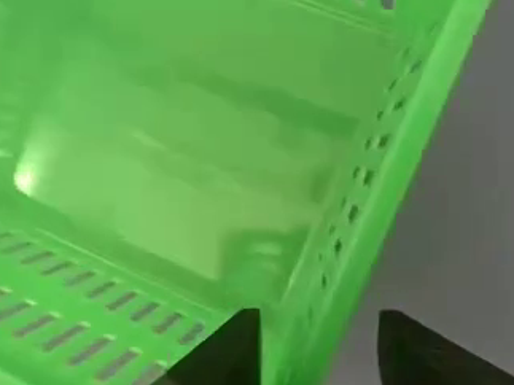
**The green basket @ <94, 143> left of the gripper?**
yes

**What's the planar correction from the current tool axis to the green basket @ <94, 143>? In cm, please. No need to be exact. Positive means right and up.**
-7, 3

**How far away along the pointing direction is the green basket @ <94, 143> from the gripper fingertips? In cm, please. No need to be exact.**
7

